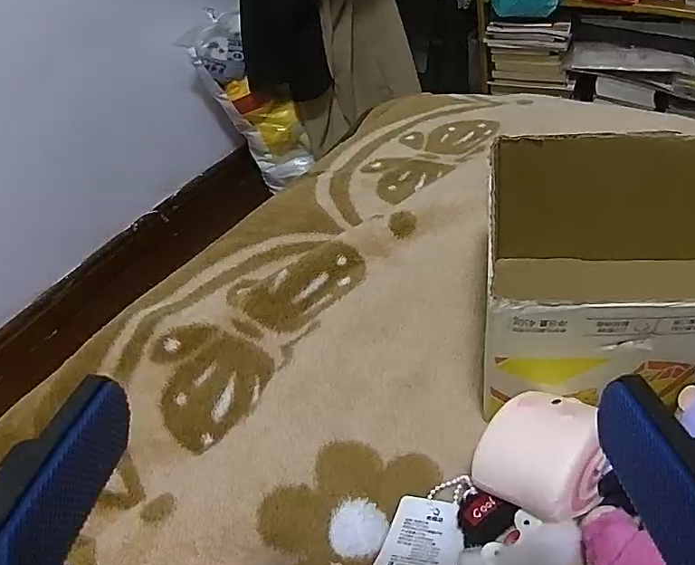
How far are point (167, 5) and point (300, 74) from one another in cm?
35.4

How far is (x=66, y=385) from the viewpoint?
0.394 m

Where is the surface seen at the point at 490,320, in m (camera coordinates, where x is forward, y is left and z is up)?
(0.252, -0.066, -0.018)

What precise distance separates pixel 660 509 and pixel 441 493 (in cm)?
22.5

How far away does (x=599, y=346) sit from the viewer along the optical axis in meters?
0.250

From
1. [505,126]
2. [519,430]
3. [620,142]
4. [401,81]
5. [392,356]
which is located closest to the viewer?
[519,430]

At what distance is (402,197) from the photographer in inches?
20.69

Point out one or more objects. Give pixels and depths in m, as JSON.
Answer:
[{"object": "pale pink roll plush", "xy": [540, 457], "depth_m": 0.229}, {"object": "open cardboard box", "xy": [690, 335], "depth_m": 0.233}, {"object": "paper tag", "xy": [421, 541], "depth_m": 0.261}]

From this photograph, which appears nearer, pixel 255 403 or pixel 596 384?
pixel 596 384

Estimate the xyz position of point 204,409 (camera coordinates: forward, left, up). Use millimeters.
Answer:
(370, 98, -89)

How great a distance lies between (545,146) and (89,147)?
103.5 centimetres

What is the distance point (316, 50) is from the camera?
1.151 meters

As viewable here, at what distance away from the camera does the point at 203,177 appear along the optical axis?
4.519ft

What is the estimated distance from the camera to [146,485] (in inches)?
12.81

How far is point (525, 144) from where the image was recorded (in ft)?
1.098

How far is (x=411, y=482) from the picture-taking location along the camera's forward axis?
0.297 metres

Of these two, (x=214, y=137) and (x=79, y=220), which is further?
(x=214, y=137)

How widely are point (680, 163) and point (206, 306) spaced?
14.48 inches
